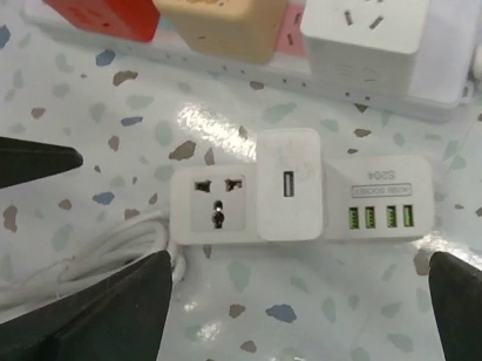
> The long white power strip seen at <441, 43> or the small white power strip seen at <377, 201>: which one is nearer the fingertips?
Nearer: the small white power strip
> What distance along the pointing axis separates the jaws from the plug?
That'd be 60 mm.
> How far do the fingertips need to slide left or right to match up with the plug?
Probably 4 mm to the left.
